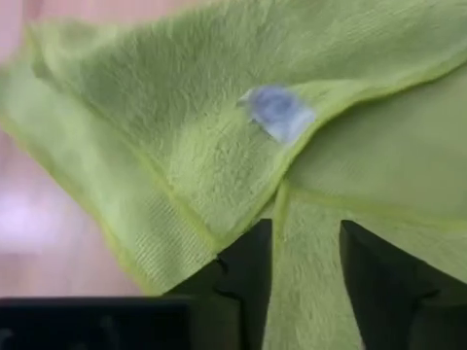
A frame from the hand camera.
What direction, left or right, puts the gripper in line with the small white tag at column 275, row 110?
My answer: left.
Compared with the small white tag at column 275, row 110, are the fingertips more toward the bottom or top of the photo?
The fingertips are nearer the bottom of the photo than the small white tag at column 275, row 110.
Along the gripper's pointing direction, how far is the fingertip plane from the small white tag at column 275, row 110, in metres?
Approximately 0.056 metres.
